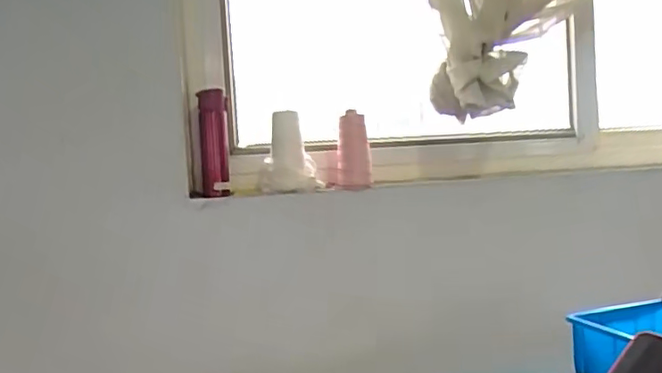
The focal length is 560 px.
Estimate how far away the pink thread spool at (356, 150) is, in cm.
118.7
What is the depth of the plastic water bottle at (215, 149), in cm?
114.8
